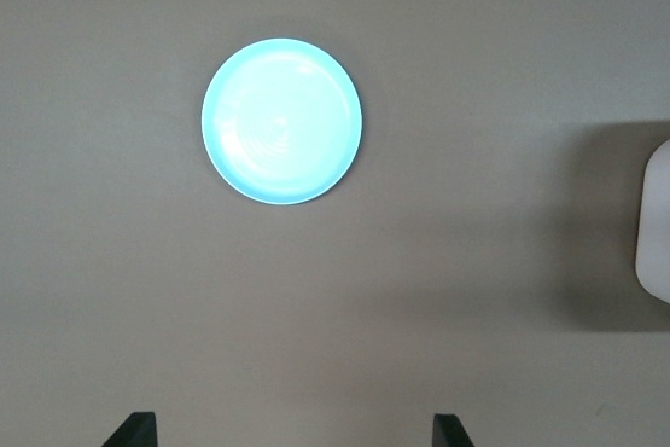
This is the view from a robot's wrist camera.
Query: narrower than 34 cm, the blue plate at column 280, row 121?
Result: yep
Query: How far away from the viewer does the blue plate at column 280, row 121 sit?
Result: 55.2 cm
